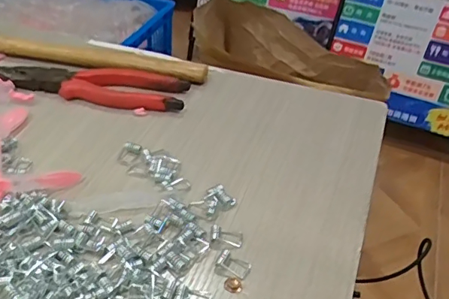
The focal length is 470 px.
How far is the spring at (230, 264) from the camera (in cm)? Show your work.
Endpoints: (217, 257), (246, 277)
True size ≈ 2.4 cm
Size in the image = √((246 − 217)² + (277 − 257)²) = 35 px
Depth = focal length × true size ÷ size in the image = 470 × 2.4 ÷ 35 = 32.2 cm
